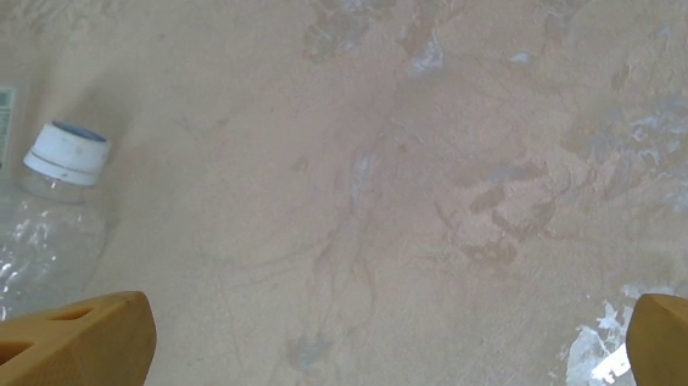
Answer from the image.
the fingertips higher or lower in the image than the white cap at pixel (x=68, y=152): lower
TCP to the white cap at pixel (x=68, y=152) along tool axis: 5 inches
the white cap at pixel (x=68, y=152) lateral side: left
